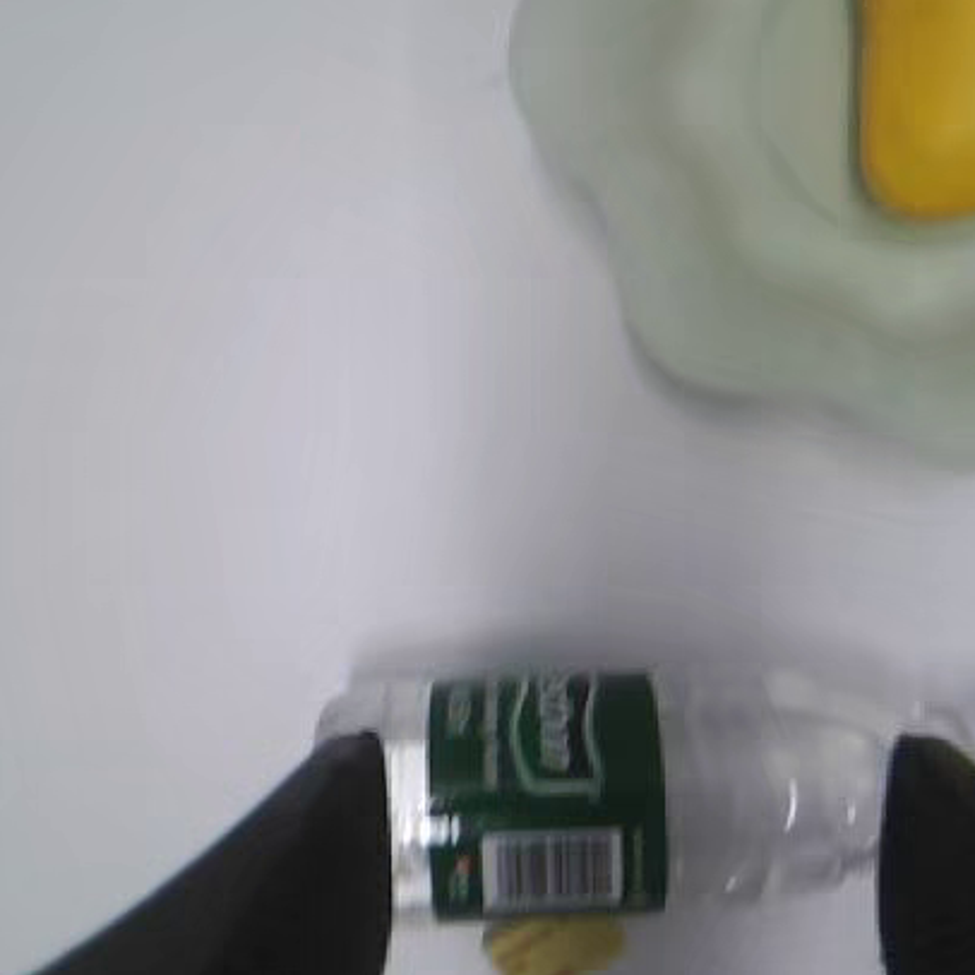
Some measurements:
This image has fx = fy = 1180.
Which direction, right or left, would a camera pan that heads away from the bottle at (668, 786)?
Answer:
Left
Pushing it away from the image centre, which direction does the bottle at (668, 786) go: right or left?
Answer:
Right
